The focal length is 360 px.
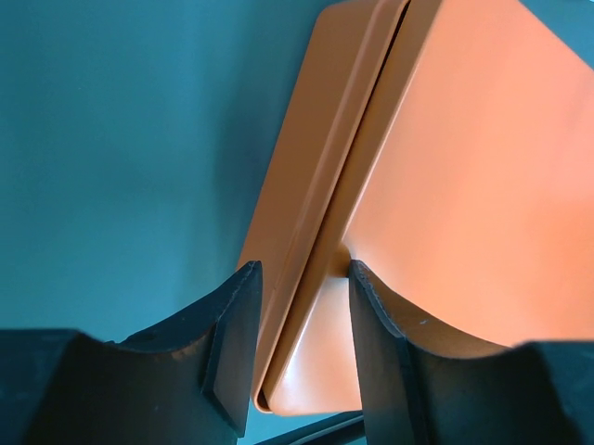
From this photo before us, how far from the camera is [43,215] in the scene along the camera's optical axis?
0.514 feet

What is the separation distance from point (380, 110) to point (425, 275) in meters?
0.080

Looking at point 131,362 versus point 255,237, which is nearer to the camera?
point 131,362

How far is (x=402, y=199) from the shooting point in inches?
5.65

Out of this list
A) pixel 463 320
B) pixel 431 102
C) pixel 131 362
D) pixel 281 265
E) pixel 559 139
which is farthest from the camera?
pixel 463 320

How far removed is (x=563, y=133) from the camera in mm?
175

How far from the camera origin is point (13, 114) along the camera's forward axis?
14.0cm

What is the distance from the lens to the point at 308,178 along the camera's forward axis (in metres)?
0.147

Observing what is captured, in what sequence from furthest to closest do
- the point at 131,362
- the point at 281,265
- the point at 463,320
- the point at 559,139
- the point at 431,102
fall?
1. the point at 463,320
2. the point at 559,139
3. the point at 281,265
4. the point at 431,102
5. the point at 131,362

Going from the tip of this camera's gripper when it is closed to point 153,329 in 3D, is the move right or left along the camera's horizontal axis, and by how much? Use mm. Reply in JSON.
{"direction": "left", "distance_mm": 34}

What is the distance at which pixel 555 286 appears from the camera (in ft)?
0.761

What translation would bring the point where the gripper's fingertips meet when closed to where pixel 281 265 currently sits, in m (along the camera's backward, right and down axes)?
(-0.004, -0.009, -0.001)

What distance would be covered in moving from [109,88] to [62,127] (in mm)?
25

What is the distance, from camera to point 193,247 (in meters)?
0.193

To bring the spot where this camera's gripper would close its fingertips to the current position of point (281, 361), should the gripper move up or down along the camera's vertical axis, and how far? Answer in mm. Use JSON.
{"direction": "down", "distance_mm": 40}

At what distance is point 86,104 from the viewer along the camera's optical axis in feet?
0.489

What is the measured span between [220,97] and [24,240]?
0.108 meters

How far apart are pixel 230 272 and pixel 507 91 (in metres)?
0.162

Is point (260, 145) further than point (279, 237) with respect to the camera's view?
Yes

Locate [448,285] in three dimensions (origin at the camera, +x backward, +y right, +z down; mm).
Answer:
(-178, 72, 30)

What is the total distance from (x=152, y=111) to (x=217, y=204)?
5.4cm

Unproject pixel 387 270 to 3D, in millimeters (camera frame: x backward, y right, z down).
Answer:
(-155, 37, 20)

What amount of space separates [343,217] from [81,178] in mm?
116

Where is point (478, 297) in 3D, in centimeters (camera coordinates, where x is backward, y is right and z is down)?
(-19.5, 9.6, 4.0)

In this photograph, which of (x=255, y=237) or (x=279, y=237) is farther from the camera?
(x=255, y=237)

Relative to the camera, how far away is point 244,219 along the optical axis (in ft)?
0.656

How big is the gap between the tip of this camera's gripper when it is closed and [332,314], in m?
0.023
